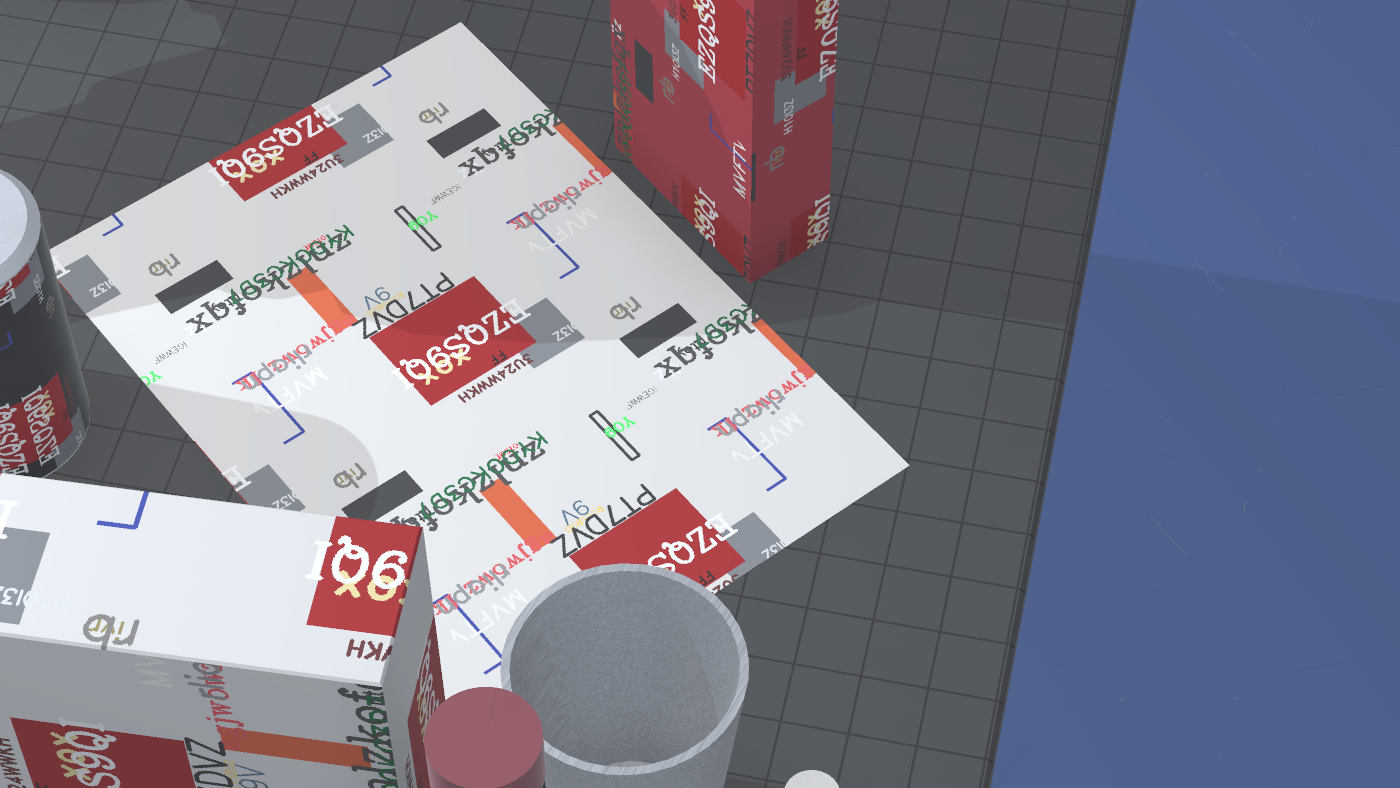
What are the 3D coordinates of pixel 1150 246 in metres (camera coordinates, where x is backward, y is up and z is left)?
(-2.285, 0.106, -0.324)

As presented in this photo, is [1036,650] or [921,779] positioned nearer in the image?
[921,779]

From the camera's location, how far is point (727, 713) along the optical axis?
1029 millimetres

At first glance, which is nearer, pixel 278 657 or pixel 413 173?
pixel 278 657

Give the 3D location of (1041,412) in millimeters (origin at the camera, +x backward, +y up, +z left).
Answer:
(-1236, -7, -133)

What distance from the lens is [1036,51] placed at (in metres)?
1.351

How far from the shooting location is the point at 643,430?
1232 millimetres

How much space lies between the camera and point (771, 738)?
3.769 ft

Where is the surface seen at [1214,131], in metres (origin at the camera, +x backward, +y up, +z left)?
(-2.351, 0.194, -0.380)

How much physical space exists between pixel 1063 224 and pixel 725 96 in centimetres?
17.0

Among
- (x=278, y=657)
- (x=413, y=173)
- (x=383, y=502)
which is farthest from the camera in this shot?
(x=413, y=173)

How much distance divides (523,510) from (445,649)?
0.068 meters

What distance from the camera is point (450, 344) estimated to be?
4.125 feet

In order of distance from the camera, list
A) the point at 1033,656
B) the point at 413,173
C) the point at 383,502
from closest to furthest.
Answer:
1. the point at 383,502
2. the point at 413,173
3. the point at 1033,656

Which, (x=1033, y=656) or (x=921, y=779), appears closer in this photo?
(x=921, y=779)

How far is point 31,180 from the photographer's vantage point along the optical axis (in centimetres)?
131.0

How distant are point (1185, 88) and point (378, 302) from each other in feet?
4.022

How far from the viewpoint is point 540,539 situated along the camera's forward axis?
47.29 inches

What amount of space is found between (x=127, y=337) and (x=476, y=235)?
14.6 cm

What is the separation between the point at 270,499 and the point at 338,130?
188 mm

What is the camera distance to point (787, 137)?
1.220 metres

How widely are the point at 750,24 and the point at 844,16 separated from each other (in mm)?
213

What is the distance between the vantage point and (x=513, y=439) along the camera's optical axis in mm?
1229
